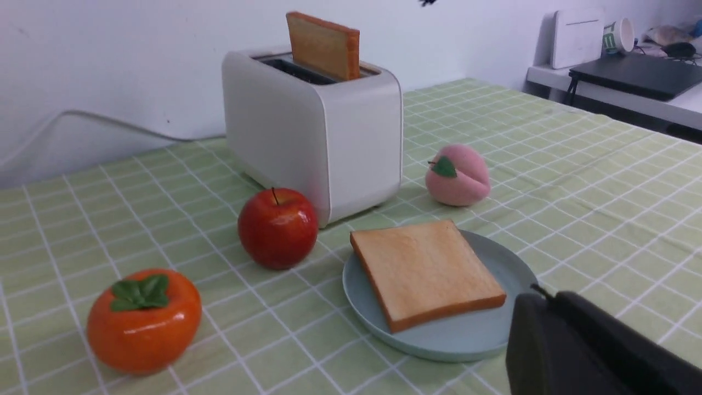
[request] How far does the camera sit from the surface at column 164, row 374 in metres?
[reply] 0.386 m
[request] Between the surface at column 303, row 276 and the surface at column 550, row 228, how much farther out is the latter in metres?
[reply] 0.092 m
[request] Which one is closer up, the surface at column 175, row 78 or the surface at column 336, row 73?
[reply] the surface at column 336, row 73
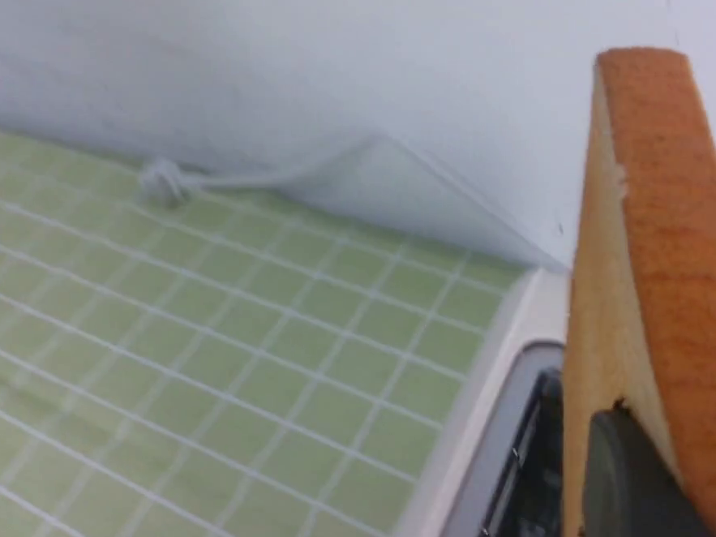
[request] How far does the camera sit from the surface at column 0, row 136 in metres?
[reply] 0.753 m
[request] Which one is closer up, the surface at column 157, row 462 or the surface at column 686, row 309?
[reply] the surface at column 686, row 309
